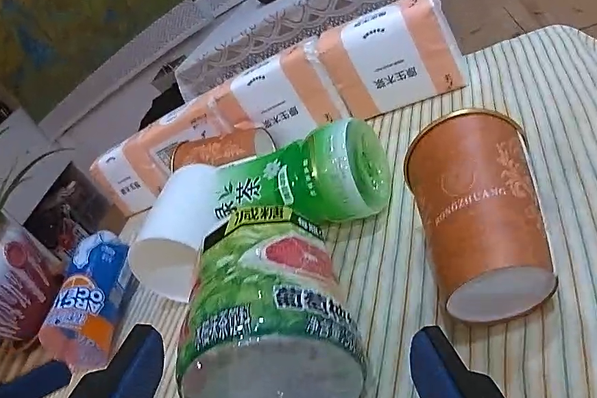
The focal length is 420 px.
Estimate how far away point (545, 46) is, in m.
0.307
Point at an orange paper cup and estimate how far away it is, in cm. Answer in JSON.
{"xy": [467, 169], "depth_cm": 17.9}
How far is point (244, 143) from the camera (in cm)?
37.4
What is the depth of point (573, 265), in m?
0.176
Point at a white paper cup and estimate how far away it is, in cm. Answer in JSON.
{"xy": [166, 250], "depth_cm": 30.2}
